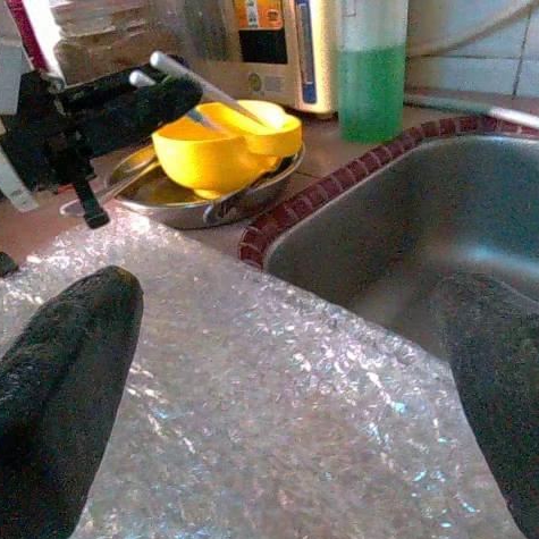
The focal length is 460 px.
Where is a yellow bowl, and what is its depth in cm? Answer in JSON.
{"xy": [208, 161], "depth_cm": 32.6}
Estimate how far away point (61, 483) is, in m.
0.064
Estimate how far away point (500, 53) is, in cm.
47.6
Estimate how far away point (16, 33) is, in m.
0.191
